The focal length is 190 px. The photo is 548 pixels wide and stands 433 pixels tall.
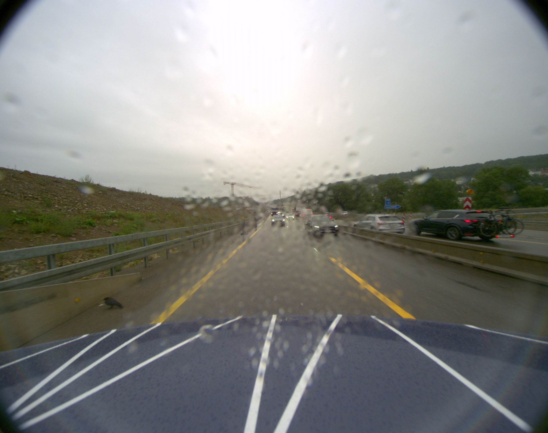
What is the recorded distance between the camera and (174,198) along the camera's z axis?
27939 mm

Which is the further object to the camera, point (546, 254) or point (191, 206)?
point (191, 206)

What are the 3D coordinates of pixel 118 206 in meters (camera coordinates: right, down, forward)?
(-12.13, -0.98, 14.91)

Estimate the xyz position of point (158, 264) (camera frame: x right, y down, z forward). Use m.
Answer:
(-4.49, 1.77, 7.42)

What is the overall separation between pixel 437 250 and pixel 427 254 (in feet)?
1.22

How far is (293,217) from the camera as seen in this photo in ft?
144

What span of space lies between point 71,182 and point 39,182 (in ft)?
10.3

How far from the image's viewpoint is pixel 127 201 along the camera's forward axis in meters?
16.7

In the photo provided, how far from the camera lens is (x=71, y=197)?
39.3 ft

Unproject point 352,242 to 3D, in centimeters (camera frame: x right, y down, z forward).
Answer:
(440, 136, 1099)

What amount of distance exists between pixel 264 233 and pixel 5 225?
13.5 m

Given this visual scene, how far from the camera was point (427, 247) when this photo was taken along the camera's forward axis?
6.68 m

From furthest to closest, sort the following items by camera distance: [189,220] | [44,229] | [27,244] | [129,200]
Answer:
[189,220], [129,200], [44,229], [27,244]

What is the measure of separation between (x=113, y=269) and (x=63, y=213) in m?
9.19

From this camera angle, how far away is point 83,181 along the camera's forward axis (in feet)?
47.0

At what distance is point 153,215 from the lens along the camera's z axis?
16.4 metres

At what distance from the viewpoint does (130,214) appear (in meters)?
14.0

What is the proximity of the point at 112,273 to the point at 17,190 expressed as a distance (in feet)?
35.1

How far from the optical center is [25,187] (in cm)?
1023

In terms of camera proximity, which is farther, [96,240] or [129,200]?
[129,200]

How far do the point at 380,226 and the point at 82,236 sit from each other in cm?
1537

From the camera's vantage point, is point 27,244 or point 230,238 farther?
point 230,238

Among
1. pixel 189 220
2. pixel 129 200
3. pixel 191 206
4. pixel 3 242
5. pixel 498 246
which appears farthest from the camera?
pixel 191 206
